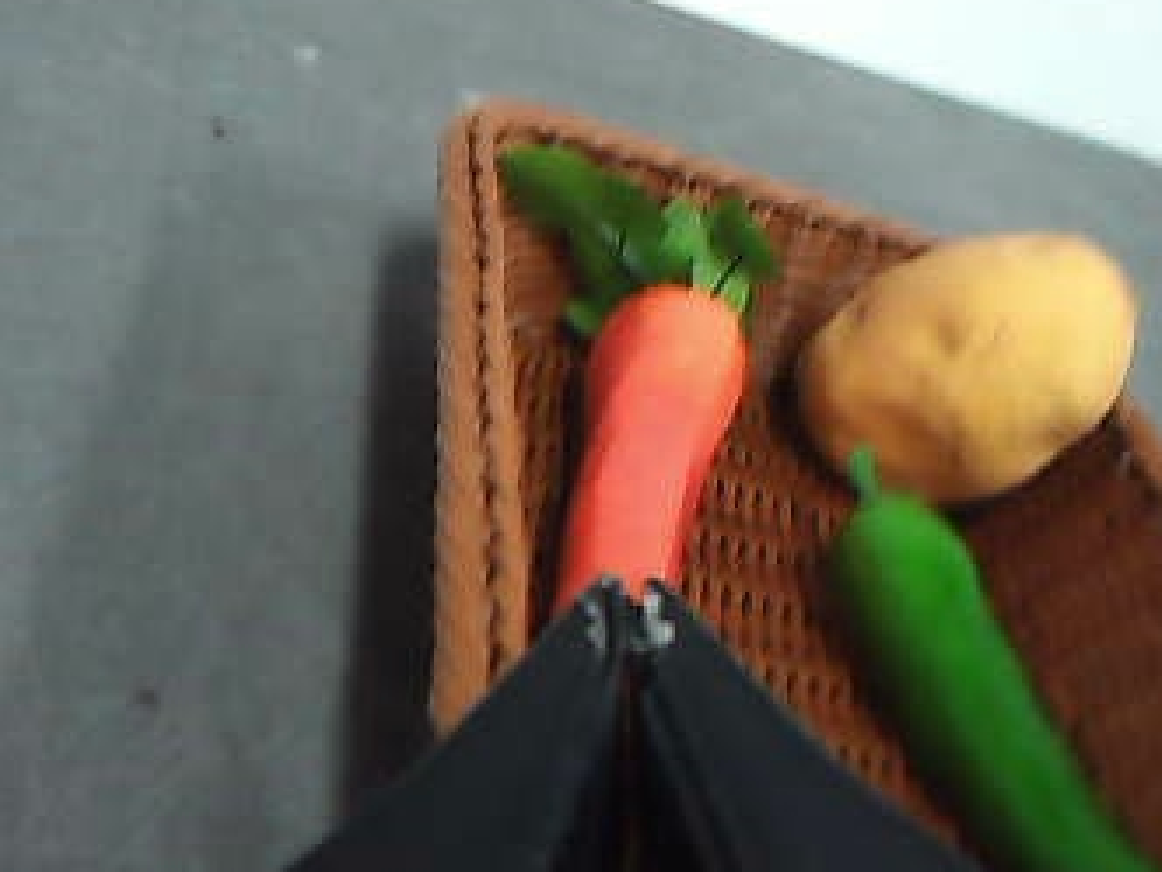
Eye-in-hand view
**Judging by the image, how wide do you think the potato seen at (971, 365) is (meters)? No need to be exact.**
Roughly 0.06 meters

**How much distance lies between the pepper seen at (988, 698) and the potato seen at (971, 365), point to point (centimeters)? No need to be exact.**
Roughly 9 centimeters

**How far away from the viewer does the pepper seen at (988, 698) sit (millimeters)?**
Roughly 331 millimeters

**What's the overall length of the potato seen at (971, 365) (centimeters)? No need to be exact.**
Roughly 9 centimeters

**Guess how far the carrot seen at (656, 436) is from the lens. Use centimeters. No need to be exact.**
Roughly 35 centimeters

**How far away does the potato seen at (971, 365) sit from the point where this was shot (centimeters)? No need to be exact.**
Roughly 39 centimeters

